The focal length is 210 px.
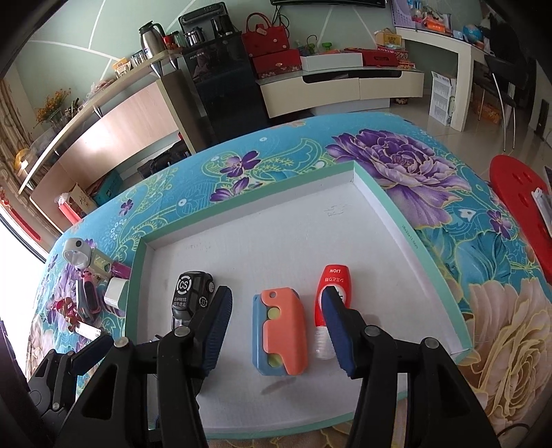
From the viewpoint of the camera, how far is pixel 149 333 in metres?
0.19

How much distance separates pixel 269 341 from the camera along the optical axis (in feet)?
0.47

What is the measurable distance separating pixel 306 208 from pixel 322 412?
20.7 cm

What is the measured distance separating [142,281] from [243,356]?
157mm

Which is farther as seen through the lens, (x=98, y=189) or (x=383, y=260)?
(x=98, y=189)

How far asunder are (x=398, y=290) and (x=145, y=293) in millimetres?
274

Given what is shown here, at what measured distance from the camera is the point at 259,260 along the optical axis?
0.21m

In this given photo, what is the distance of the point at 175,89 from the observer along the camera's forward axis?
791 mm

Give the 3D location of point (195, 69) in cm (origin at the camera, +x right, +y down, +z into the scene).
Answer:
(-42.0, -88.4, 79.7)

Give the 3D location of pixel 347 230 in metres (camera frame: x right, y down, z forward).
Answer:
(0.074, -0.007, 0.209)

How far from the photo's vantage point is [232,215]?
0.25 metres

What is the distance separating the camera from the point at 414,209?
0.659 ft

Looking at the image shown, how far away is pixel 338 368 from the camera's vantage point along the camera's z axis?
13.7 cm

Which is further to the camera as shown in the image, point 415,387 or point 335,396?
point 335,396

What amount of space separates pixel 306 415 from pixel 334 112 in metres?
1.56

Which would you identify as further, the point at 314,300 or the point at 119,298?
the point at 119,298

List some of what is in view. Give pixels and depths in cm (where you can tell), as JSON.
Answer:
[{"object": "red stool", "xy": [518, 203]}, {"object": "red bottle", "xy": [332, 279], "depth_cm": 16.0}]

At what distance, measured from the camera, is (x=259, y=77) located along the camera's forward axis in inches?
42.30
